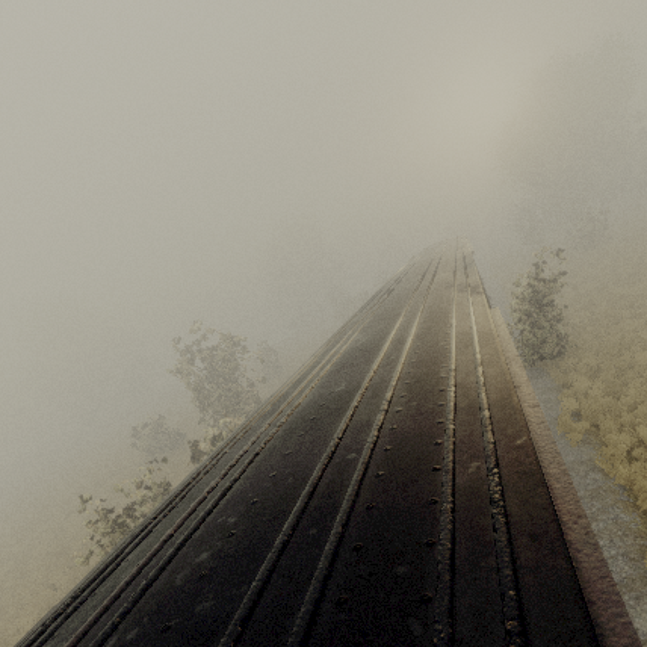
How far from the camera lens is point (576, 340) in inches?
738

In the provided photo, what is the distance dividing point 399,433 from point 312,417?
1202 mm

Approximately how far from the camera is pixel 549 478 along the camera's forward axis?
90.7 inches

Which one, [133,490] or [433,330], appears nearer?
[433,330]

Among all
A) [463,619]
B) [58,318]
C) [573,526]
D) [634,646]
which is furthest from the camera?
[58,318]

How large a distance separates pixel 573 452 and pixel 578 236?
98.7 ft

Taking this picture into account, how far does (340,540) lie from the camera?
2236 mm

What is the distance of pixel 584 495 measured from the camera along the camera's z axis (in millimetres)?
9347

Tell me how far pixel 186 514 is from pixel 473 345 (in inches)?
124

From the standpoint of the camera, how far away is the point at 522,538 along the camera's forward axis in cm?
191

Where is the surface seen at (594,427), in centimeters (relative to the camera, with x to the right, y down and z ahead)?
(740, 284, 1236)

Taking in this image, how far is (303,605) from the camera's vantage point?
6.09ft

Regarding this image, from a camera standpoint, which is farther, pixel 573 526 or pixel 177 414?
pixel 177 414

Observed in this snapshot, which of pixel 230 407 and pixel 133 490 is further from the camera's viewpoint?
pixel 133 490

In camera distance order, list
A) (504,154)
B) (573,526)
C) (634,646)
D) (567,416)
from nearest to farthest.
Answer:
1. (634,646)
2. (573,526)
3. (567,416)
4. (504,154)

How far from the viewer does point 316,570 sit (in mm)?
2046

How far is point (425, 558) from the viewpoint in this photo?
195 cm

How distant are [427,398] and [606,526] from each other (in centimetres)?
700

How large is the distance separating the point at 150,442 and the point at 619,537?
30.7 metres
